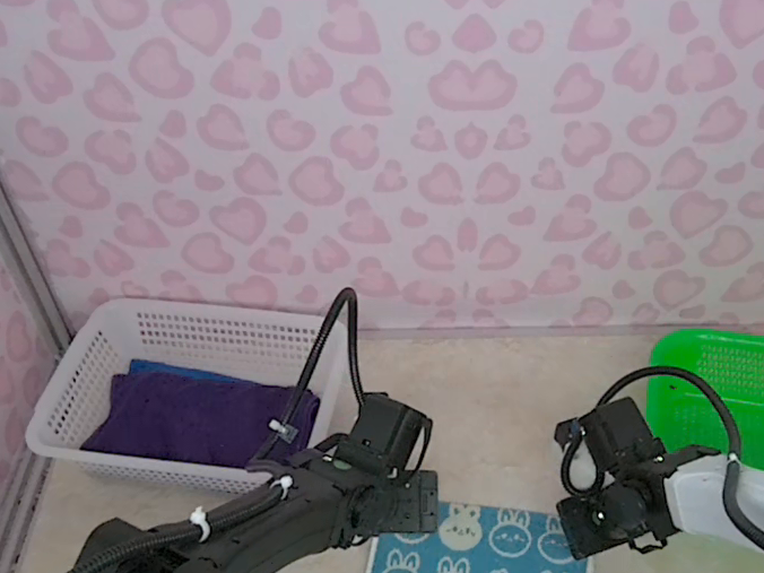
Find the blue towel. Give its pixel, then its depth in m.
(137, 365), 1.168 m
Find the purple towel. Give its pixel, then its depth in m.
(152, 416), 1.084 m
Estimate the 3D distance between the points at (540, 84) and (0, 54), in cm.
61.0
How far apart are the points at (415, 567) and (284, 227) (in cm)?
48.4
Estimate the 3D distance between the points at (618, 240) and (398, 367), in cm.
35.0
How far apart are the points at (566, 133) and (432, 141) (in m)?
0.164
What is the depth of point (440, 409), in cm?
115.0
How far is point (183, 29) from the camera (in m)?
0.931
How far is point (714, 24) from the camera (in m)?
0.933
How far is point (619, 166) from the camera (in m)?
1.065
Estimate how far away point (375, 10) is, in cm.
92.4
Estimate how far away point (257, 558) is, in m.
0.581
